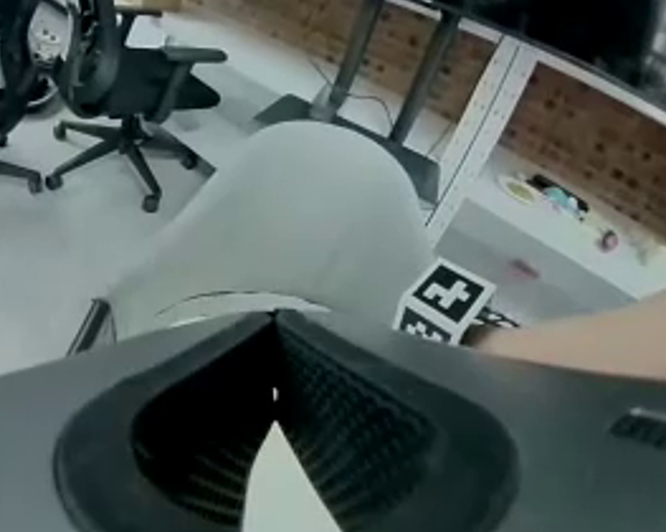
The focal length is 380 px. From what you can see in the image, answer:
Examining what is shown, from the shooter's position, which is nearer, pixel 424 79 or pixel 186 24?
pixel 424 79

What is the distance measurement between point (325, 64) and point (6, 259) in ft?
5.013

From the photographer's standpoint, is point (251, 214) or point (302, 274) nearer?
point (251, 214)

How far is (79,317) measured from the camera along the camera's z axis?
948 millimetres

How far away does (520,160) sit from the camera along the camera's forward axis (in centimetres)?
136.9

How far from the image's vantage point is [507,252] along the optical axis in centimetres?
180.2

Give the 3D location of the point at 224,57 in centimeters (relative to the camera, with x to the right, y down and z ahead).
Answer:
(-34.7, -66.5, 106.9)

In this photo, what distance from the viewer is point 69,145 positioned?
1.341m

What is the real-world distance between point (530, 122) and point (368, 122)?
2.825 feet

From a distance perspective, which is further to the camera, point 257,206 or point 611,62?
point 611,62

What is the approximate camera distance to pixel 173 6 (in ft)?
4.469

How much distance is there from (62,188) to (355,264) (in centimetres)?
121.3

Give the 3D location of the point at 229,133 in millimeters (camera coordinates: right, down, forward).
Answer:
(-435, -547, 1497)

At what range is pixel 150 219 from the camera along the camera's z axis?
128.7cm

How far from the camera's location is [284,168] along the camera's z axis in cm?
49.0

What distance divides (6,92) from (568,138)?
201.2cm

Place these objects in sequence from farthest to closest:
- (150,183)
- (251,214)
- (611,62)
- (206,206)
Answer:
(150,183) → (611,62) → (251,214) → (206,206)

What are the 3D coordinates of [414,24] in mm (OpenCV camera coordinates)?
(404, -1047, 1477)

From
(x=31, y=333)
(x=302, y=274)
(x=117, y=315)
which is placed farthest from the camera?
(x=31, y=333)

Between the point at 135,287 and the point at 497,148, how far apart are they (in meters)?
1.392

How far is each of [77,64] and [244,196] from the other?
94.6cm

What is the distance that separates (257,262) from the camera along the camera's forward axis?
56.5 cm

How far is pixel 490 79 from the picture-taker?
889 mm
